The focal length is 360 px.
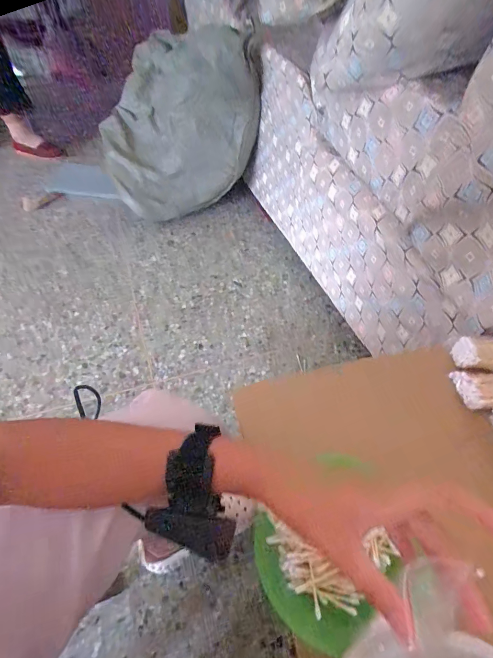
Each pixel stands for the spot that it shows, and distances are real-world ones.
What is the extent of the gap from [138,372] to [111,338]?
0.159 meters

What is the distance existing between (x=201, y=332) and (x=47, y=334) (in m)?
0.475

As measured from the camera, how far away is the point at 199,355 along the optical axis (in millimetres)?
1052

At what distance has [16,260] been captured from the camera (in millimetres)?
1264

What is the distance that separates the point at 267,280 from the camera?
1242 mm

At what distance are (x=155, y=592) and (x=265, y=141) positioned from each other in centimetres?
131.9

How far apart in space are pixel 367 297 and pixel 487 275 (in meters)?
0.367

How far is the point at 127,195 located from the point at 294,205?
69.1 cm

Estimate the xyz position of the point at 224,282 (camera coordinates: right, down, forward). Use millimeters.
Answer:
(-77, -161, 1237)

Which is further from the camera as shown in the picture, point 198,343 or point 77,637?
point 198,343

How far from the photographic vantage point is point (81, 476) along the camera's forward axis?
290 millimetres

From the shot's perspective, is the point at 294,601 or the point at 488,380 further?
the point at 294,601

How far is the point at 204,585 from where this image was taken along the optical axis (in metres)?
0.707

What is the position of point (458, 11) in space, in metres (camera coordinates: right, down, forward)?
(0.312, -0.466, 0.523)

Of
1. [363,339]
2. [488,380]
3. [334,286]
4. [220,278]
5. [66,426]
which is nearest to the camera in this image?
[66,426]

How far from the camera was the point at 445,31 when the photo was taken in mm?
557

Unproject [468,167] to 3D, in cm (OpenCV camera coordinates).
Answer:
(33.4, -24.2, 53.4)

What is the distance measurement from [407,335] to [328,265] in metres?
0.339

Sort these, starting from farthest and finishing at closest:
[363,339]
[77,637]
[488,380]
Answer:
[363,339] → [77,637] → [488,380]

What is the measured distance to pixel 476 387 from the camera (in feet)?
1.544

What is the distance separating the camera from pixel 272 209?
1.336 metres

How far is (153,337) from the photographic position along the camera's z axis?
108.3cm

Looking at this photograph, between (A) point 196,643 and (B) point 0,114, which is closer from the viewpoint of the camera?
(A) point 196,643
